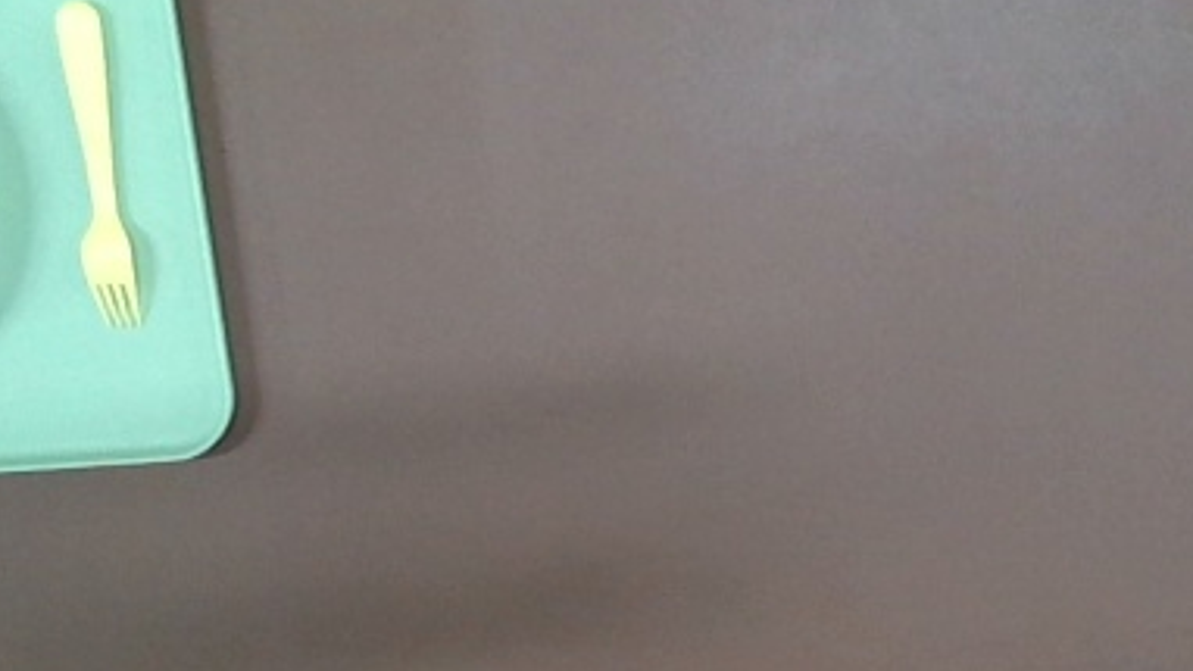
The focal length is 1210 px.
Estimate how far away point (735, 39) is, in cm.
58.3
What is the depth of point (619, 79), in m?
0.588
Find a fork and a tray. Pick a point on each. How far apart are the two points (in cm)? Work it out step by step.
Fork: pixel (82, 54), depth ≈ 58.1 cm
Tray: pixel (20, 382), depth ≈ 62.2 cm
Gap in the image plane ≈ 16.5 cm
Depth gap = 62.2 − 58.1 = 4.1 cm
Straight-line distance = √(gap in the image plane² + depth gap²) = √(16.5² + 4.1²) = 17.0 cm
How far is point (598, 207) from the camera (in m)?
0.602
